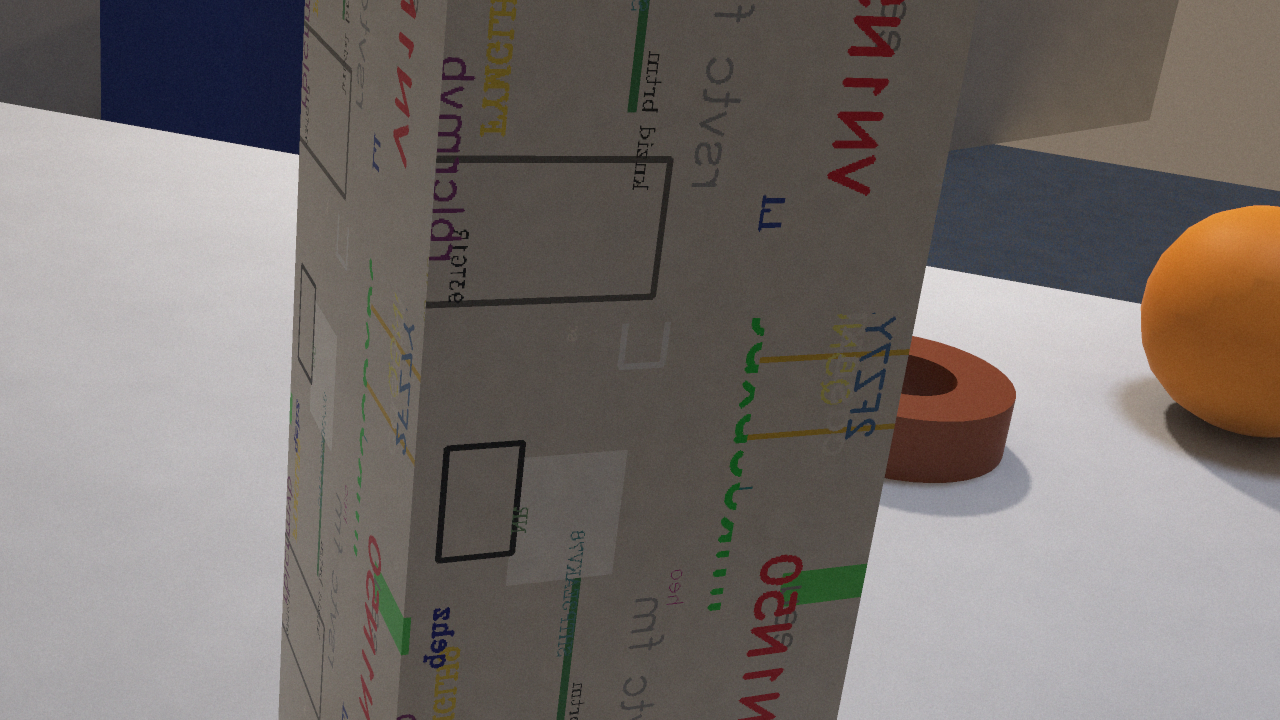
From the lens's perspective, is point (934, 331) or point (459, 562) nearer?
point (459, 562)

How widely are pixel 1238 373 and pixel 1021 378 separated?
0.245 ft

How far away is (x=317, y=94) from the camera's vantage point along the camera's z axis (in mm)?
243

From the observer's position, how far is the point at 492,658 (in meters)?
0.220

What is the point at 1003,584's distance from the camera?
1.302ft

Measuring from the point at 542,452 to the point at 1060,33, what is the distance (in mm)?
4920

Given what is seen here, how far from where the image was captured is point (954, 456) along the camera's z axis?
1.457ft

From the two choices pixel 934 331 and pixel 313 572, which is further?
pixel 934 331

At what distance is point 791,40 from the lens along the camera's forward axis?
0.655 ft

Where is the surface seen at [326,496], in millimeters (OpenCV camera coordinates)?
(-49, 21, 251)

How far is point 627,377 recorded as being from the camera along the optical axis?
210 millimetres

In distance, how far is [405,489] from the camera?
8.17 inches

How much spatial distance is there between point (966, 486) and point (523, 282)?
27.3 centimetres

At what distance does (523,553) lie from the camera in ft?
0.705

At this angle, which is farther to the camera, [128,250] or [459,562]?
[128,250]

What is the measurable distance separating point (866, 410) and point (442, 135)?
7.7 centimetres

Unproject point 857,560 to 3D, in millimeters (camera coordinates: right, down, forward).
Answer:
(33, 30, 239)

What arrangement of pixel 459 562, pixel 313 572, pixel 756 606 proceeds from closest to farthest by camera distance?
1. pixel 459 562
2. pixel 756 606
3. pixel 313 572

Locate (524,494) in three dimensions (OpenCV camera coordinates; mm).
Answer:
(-15, 18, 211)

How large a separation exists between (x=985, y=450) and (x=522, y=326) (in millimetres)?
275

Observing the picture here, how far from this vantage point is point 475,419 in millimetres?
204

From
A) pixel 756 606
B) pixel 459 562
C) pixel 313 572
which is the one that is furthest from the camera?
pixel 313 572

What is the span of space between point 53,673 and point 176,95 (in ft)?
5.688
